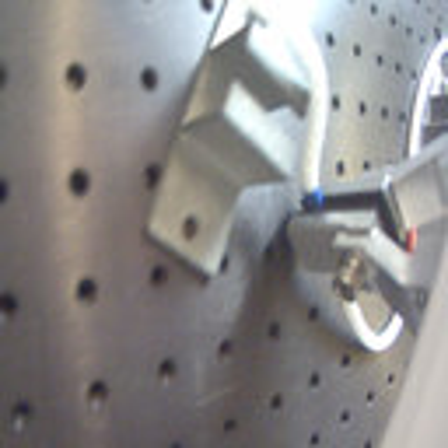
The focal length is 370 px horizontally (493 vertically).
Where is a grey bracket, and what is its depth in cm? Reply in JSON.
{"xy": [229, 141], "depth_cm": 10.8}
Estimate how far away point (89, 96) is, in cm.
10.1
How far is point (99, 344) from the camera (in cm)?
10.3
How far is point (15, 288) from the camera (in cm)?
8.9
